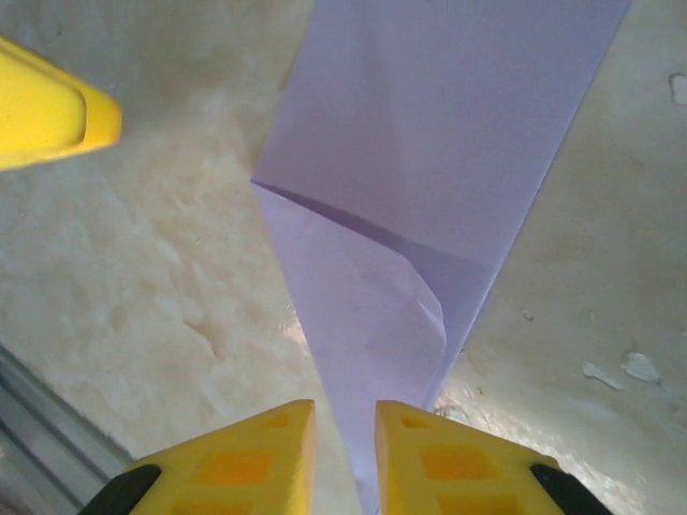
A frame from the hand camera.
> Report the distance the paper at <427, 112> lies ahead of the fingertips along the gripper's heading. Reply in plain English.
Moving straight along its axis, the tool tip reaches the level of the paper at <427, 112> after 0.075m.
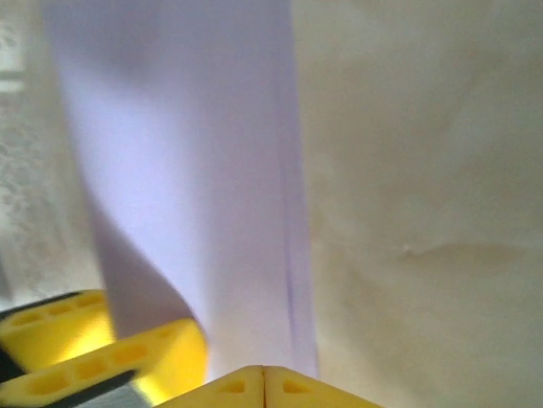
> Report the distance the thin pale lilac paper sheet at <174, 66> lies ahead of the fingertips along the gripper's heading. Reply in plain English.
Moving straight along its axis, the tool tip reaches the level of the thin pale lilac paper sheet at <174, 66> after 0.066m.
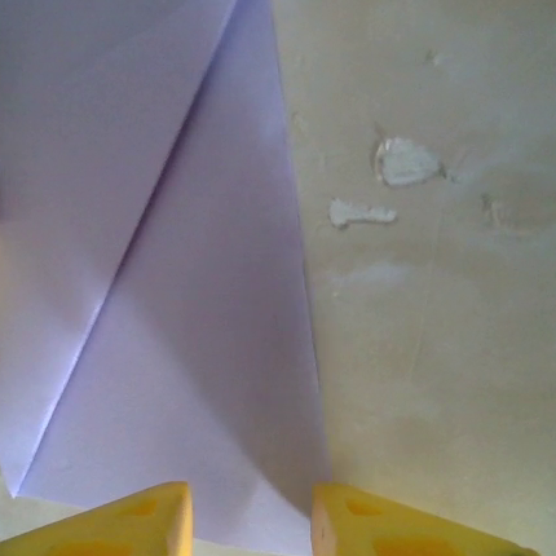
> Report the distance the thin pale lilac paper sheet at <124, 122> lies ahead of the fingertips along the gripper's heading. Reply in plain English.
Moving straight along its axis, the tool tip reaches the level of the thin pale lilac paper sheet at <124, 122> after 0.034m.
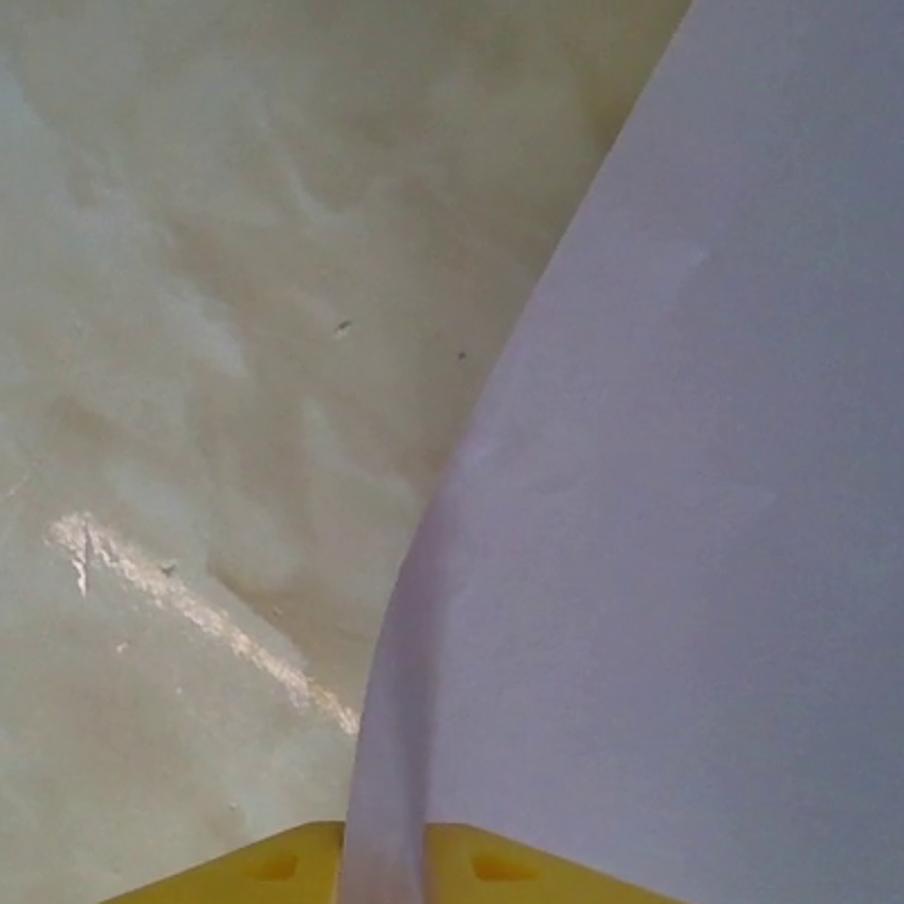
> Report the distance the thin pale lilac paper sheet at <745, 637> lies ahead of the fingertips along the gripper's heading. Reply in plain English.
Moving straight along its axis, the tool tip reaches the level of the thin pale lilac paper sheet at <745, 637> after 0.025m.
